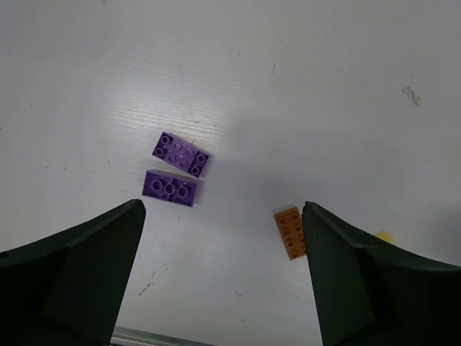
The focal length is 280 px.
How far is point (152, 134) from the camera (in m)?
0.35
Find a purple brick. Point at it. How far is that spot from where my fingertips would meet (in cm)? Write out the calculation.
Where the fingertips would meet: pixel (218, 207), depth: about 14.9 cm
Purple brick: pixel (171, 149), depth: about 33.7 cm
Ahead = object depth - fingertip depth = 33.7 - 14.9 = 18.8 cm
Right of the fingertips: about -6.4 cm
Down from the fingertips: about -4.8 cm
Straight-line distance = sqrt(ahead^2 + right^2 + down^2) = sqrt(18.8^2 + (-6.4)^2 + (-4.8)^2) = 20.4 cm
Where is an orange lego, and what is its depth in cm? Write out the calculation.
Location: (289, 219)
Opposite edges: (285, 211), (301, 256)
Span in pixels = sqrt((301 - 285)^2 + (256 - 211)^2) = 48 px
Actual span: about 6.5 cm
Distance from the camera = focal length * actual span / span in pixels = 280 * 6.5 / 48 = 37.9 cm
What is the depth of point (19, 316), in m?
0.07
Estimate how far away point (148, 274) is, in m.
0.38
